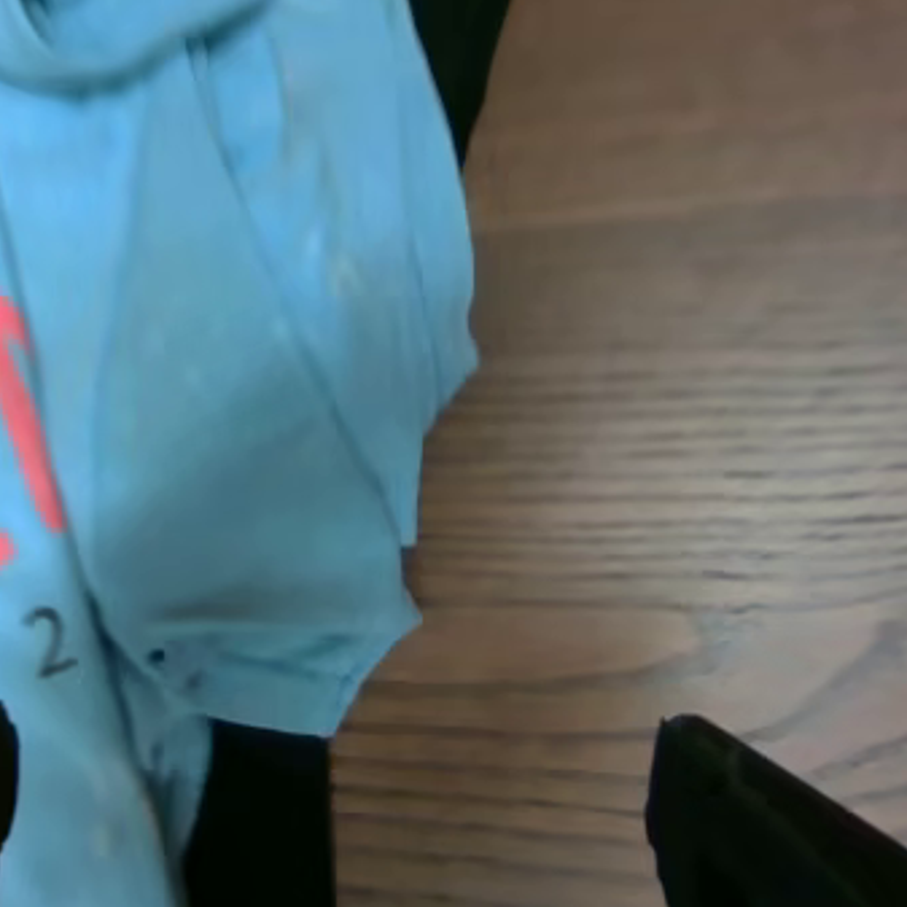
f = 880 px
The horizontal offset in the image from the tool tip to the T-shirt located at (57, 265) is 0.064 m left.
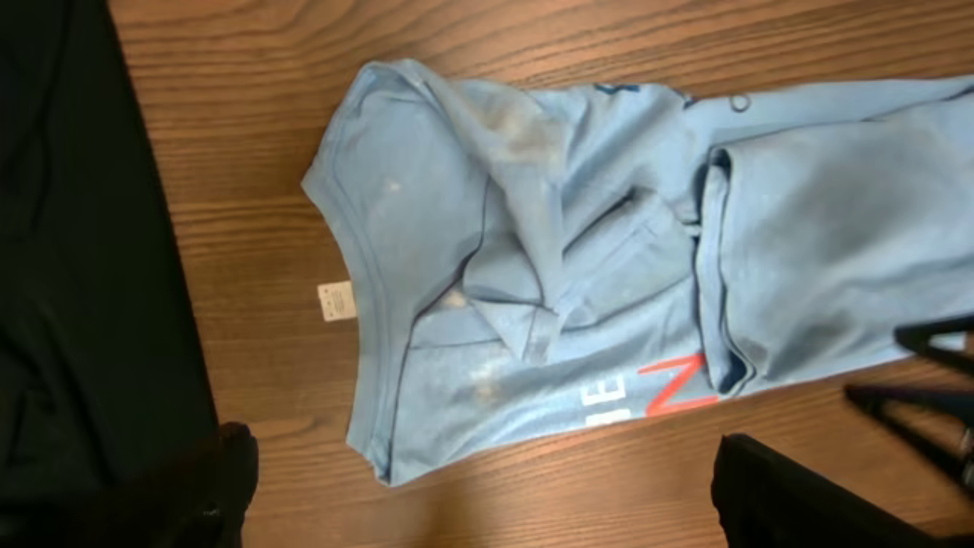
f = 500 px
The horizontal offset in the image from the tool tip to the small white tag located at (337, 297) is 0.104 m left.
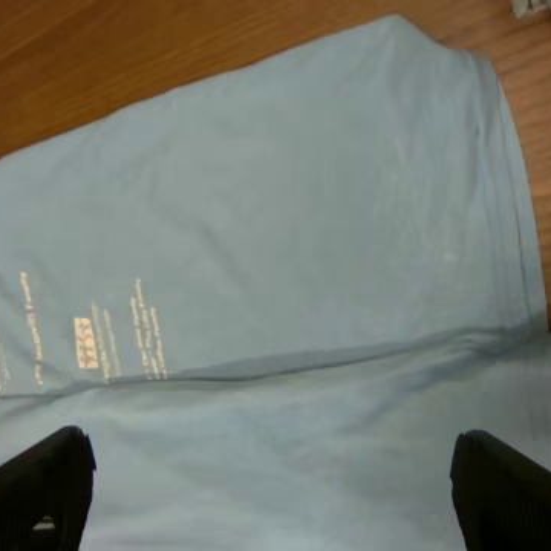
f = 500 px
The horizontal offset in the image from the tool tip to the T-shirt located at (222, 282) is 0.035 m left.
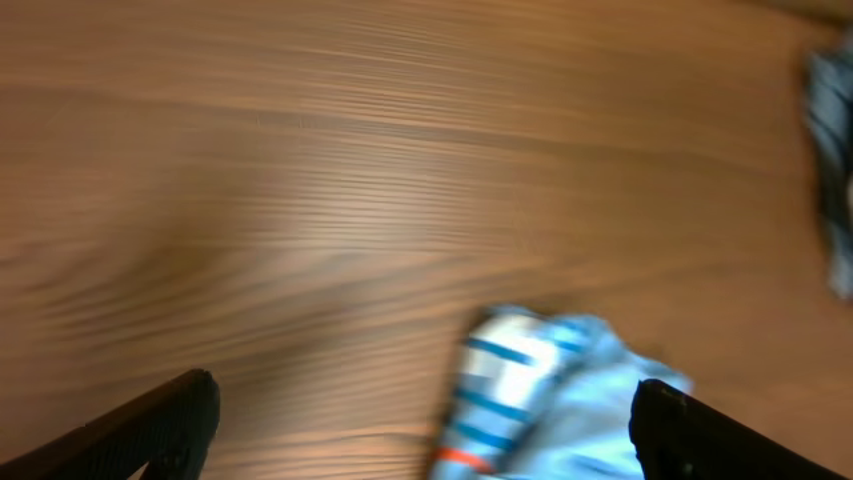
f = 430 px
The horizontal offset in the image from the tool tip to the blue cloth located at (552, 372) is 0.085 m right.
